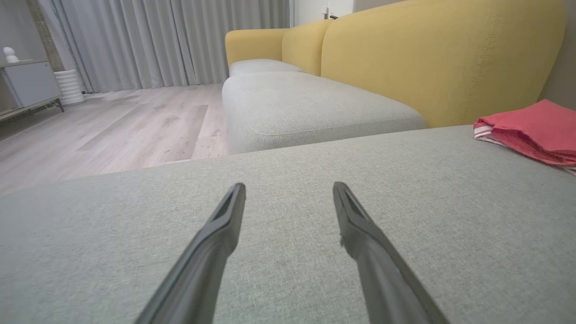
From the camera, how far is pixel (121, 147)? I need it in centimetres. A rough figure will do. Maybe 129cm.
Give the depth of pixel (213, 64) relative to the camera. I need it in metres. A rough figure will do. 3.18m from the camera.
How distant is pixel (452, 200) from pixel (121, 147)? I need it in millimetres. Around 1596mm.
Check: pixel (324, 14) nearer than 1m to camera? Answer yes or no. no
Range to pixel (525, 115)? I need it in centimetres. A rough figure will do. Roughly 32cm from the viewpoint.
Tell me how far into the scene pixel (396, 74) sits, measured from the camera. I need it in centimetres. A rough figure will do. It's about 81cm away.
